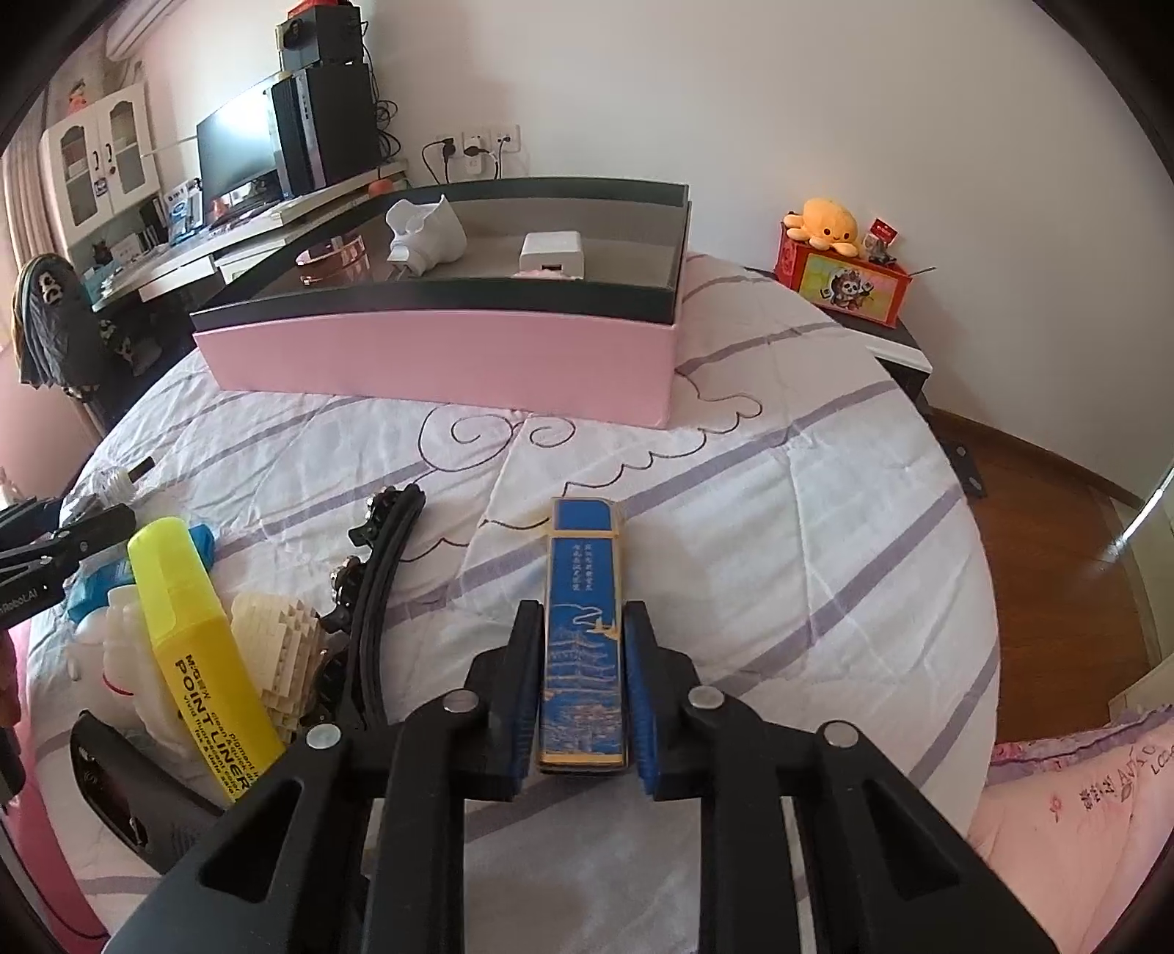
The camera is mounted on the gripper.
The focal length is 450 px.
[request] If this photo were rotated 360 degrees, which side would the box near column 853, row 286 be on, left or right?
[reply] Right
[request] Of right or left, which half of the picture contains the part of the box near column 853, row 286?
[reply] Right
